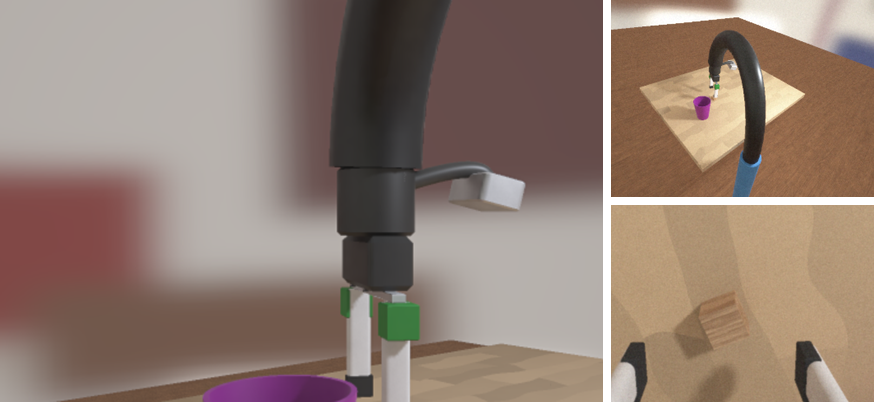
is the block at (724, 320) further away than 0.1 metres from cam
Write 1 for yes and 0 for no.
1
Find the distance between point (858, 356) and the camera. In metres, please. A rough figure will do.
0.24 metres
If you stretched a string from the block at (724, 320) straight to point (792, 357), how long would it be (metres)? A rough figure will do.
0.06 metres
i need the depth for point (666, 385)
In metres, please. A rough figure will do.
0.24 metres
